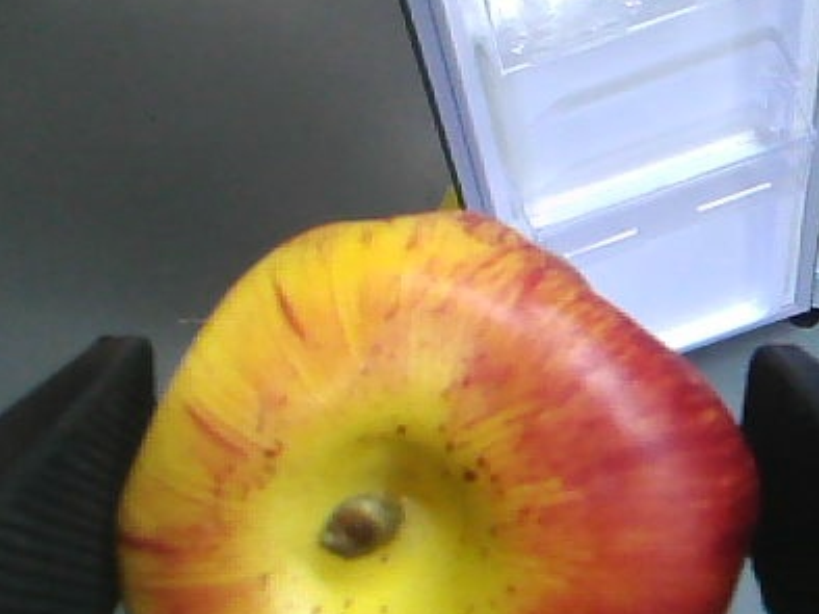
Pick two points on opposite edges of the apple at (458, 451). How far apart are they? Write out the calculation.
Actual span ≈ 6.2 cm
Endpoints: (140, 451), (747, 451)
Span in pixels = 747 - 140 = 607 px
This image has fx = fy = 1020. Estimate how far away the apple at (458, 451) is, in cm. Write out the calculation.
Depth = focal length · actual span / span in pixels = 1020 · 6.2 / 607 = 10.4 cm
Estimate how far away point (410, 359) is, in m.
0.103
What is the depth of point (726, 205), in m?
1.015
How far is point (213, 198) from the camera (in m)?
1.711
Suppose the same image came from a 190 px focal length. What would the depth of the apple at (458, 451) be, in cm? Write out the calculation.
Depth = focal length · actual span / span in pixels = 190 · 6.2 / 607 = 1.9 cm
